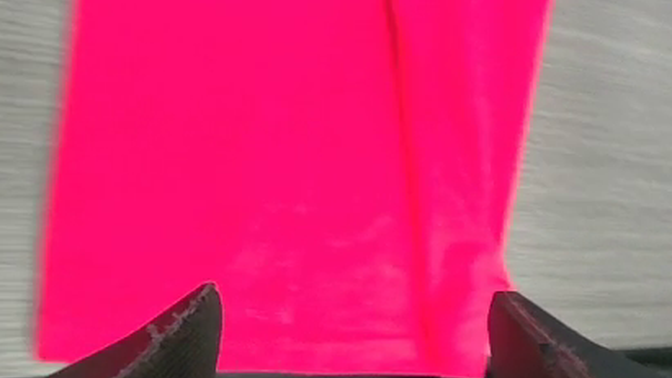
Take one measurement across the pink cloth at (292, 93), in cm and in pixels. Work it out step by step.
Real size ~ 23.6 cm
Endpoints: (71, 66), (525, 122)
Size in the image = sqrt((525 - 71)**2 + (122 - 66)**2) = 457 px
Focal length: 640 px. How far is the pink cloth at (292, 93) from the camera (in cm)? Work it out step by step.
Depth = focal length * real size / size in the image = 640 * 23.6 / 457 = 33.1 cm
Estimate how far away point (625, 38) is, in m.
0.393
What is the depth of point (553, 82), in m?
0.375
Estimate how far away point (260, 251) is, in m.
0.314
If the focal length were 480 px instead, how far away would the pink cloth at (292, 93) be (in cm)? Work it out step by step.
Depth = focal length * real size / size in the image = 480 * 23.6 / 457 = 24.8 cm
